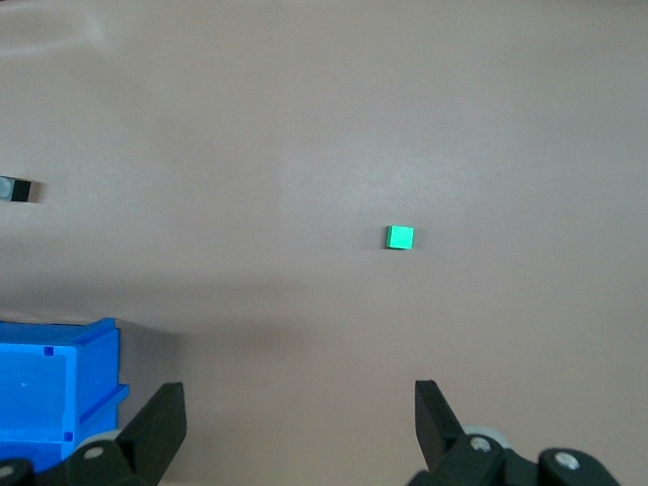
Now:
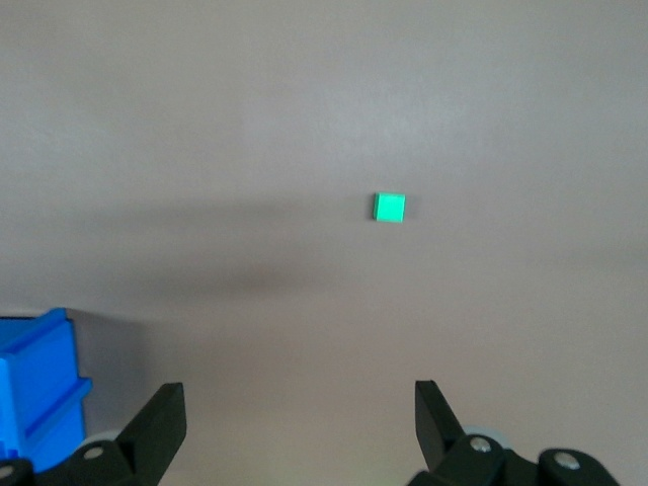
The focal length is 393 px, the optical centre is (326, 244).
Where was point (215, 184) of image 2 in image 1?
[254, 214]
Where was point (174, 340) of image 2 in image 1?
[207, 352]
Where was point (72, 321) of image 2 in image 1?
[119, 330]
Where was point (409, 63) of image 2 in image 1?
[417, 122]
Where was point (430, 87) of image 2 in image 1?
[434, 142]
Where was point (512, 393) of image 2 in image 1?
[513, 413]
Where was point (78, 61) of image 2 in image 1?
[153, 114]
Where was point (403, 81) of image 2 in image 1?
[412, 136]
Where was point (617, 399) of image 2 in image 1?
[611, 423]
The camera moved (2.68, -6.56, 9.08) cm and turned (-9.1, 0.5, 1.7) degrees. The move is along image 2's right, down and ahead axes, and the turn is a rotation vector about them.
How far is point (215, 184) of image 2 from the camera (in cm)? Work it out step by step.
Same point in image 1: (254, 214)
Lens distortion: small
Without the rotation = (254, 214) rotated by (9.1, -0.5, -1.7) degrees = (247, 152)
Shift in x = 247 - 215 = 32 px
Pixels from centre = 247 - 326 = -79 px
Depth = (focal length × move right - pixels from centre × move ahead) / shift = (393 × 2.68 - (-79) × 9.08) / 32 = (1053.24 - (-717.32)) / 32 = 1770.56 / 32 = 55.3 cm
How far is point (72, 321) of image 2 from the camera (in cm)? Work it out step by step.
Same point in image 1: (119, 330)
Lens distortion: small
Without the rotation = (119, 330) rotated by (9.1, -0.5, -1.7) degrees = (121, 273)
Shift in x = 121 - 72 = 49 px
Pixels from centre = 121 - 326 = -205 px
Depth = (focal length × move right - pixels from centre × move ahead) / shift = (393 × 2.68 - (-205) × 9.08) / 49 = (1053.24 - (-1861.4)) / 49 = 2914.64 / 49 = 59.5 cm
